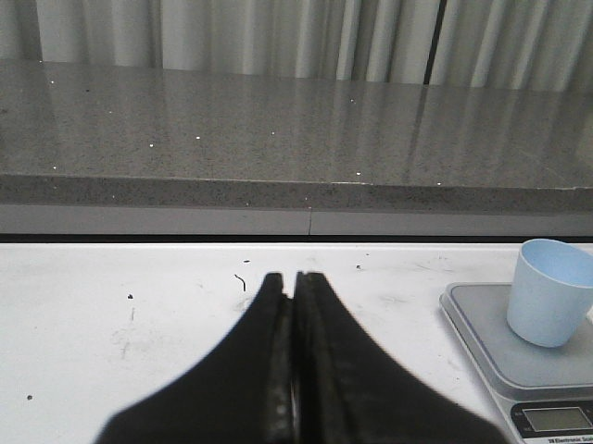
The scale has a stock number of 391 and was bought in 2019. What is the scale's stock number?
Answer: The scale's stock number is 391.
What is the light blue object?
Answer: It is a light blue cup.
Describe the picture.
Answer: A light blue cup sits on a grey electronic scale at the right of a white surface, with a dark speckled surface behind and a blurry dark shape in front.
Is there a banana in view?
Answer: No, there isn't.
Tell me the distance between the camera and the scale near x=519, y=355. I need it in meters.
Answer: Around 0.425 metres.
